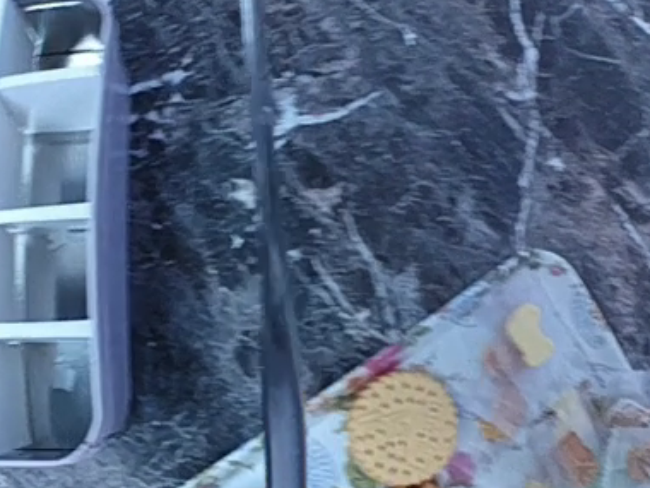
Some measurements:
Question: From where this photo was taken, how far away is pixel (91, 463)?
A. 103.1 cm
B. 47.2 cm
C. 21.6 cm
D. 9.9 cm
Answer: C

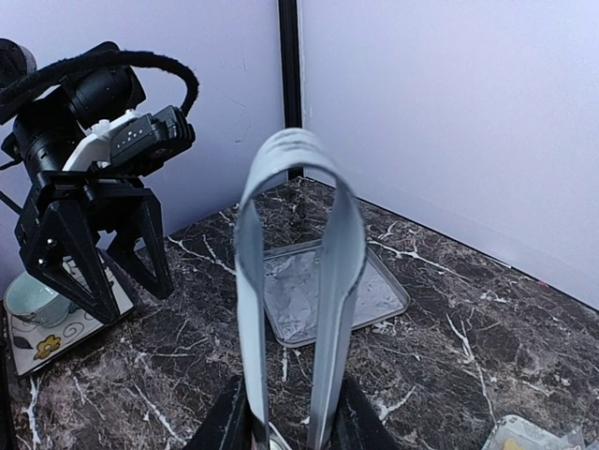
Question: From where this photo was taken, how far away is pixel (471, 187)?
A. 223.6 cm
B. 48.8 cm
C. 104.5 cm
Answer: B

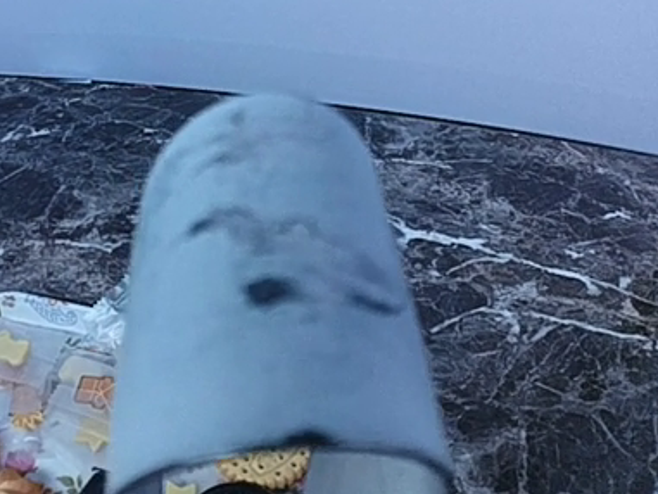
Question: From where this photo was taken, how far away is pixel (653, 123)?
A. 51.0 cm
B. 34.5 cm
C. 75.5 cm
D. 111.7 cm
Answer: A

